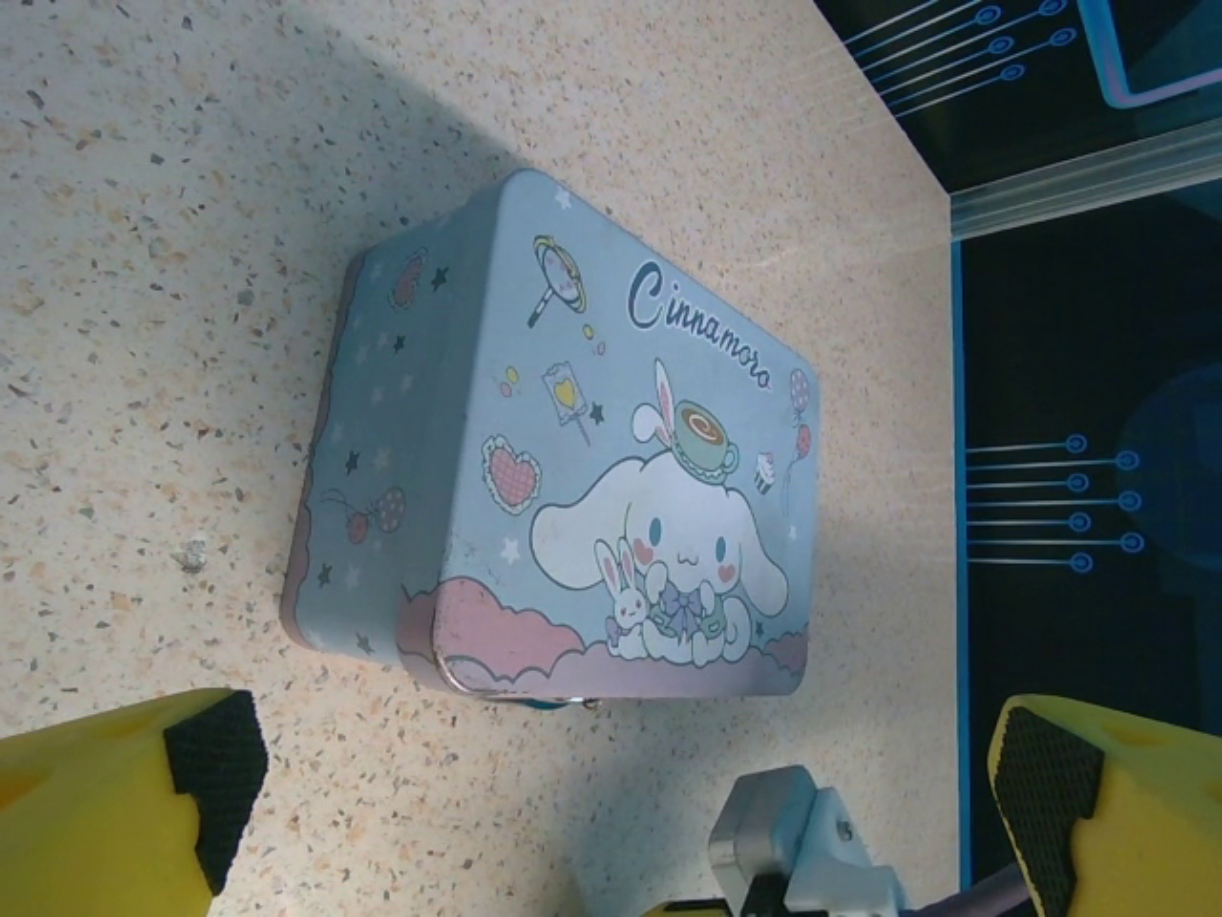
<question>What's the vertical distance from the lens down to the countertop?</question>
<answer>around 20.6 centimetres</answer>
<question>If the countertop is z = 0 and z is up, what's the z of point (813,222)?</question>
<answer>around 0.0 centimetres</answer>
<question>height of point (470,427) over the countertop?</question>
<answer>around 7.4 centimetres</answer>
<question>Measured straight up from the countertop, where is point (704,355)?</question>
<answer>around 7.6 centimetres</answer>
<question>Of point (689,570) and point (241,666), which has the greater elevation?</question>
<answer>point (689,570)</answer>
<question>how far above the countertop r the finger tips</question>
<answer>around 14.4 centimetres</answer>
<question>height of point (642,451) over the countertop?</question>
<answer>around 7.5 centimetres</answer>
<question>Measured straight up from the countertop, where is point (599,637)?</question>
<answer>around 7.5 centimetres</answer>
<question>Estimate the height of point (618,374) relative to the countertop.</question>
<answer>around 7.5 centimetres</answer>
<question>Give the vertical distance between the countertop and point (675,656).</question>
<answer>around 7.5 centimetres</answer>
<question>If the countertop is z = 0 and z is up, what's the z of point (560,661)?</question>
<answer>around 7.5 centimetres</answer>
